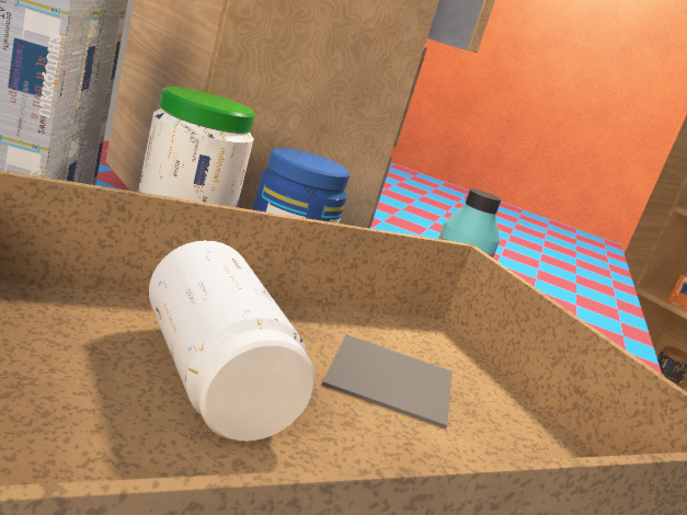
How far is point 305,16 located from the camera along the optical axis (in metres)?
0.599

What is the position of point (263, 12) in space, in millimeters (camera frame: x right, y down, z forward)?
(-65, -199, 579)

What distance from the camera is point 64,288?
0.473 meters

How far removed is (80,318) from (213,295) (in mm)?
114

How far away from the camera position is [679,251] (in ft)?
6.459

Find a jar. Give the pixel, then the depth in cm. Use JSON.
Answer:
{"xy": [230, 342], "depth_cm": 34.4}

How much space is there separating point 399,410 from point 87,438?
192 millimetres

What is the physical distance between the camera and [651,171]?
1.240m

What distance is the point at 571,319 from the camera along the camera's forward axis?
1.632ft

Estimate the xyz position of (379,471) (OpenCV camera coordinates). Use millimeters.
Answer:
(13, 77, 248)

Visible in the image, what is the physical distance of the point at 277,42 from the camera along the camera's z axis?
1.955 feet

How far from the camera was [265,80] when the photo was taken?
0.604 metres

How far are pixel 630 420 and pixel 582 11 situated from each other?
97.3 cm

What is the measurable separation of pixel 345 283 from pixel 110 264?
0.183m

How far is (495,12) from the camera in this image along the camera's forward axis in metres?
1.268

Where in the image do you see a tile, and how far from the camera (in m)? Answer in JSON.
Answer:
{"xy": [391, 380], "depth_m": 0.476}
